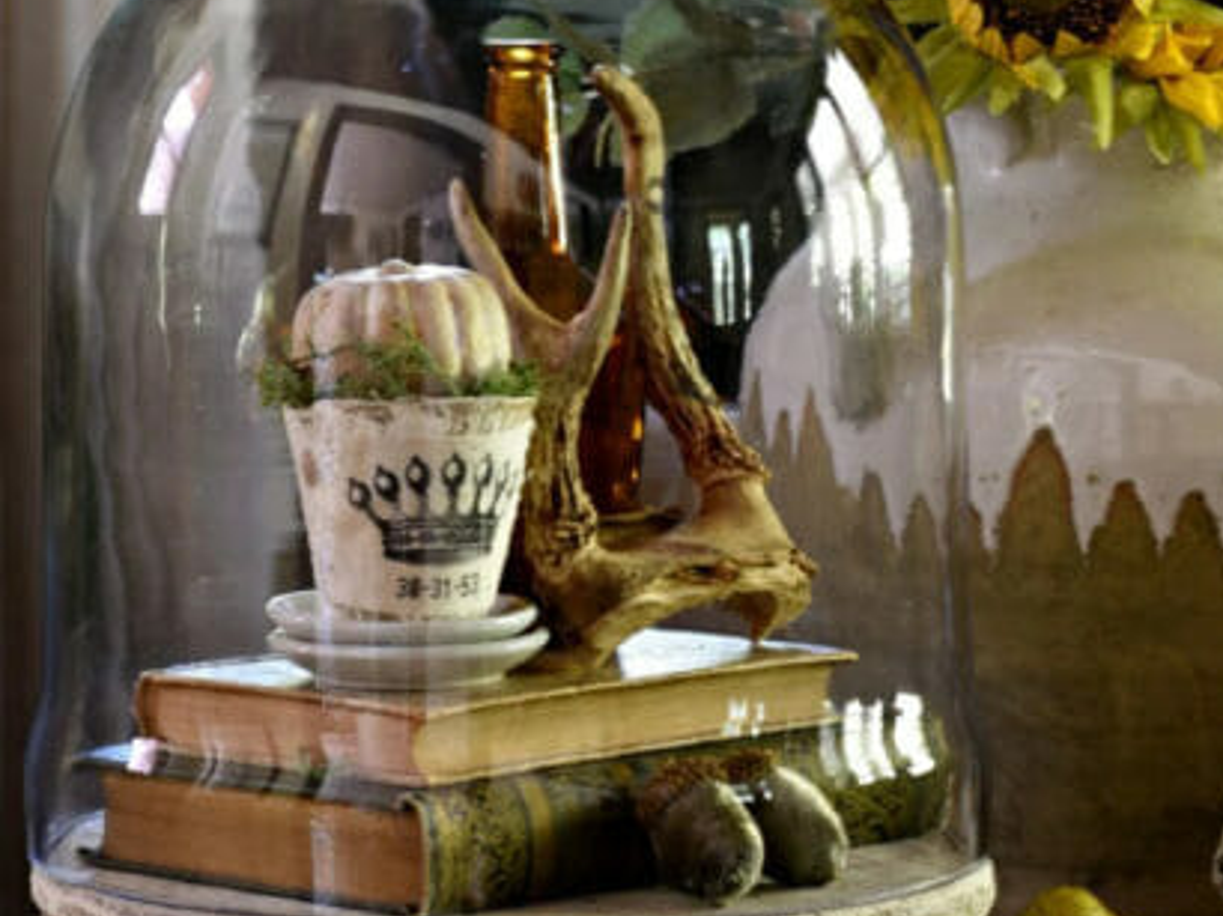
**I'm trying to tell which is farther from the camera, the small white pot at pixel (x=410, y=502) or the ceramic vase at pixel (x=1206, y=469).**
the ceramic vase

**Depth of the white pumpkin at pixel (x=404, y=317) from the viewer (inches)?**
roughly 45.3 inches

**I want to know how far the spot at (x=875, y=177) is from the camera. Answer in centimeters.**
roughly 128.6 centimeters

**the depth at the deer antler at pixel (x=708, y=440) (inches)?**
roughly 48.5 inches

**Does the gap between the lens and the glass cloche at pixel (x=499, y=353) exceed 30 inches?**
yes

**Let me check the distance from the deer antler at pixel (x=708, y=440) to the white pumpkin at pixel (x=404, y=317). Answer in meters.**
roughly 0.109 meters

